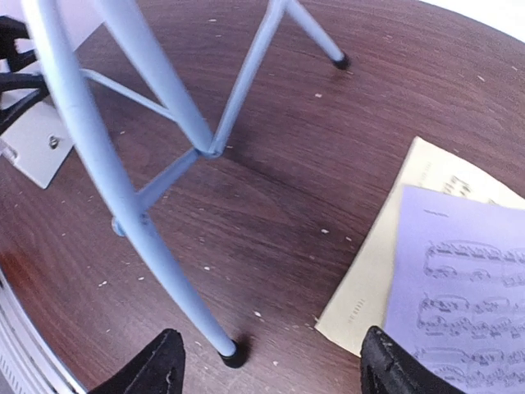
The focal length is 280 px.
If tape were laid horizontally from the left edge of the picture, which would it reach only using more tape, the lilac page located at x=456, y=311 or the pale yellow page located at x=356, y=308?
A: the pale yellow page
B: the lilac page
B
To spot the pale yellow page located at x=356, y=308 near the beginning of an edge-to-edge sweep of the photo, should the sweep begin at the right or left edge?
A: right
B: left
A
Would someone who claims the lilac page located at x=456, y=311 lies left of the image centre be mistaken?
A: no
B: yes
B
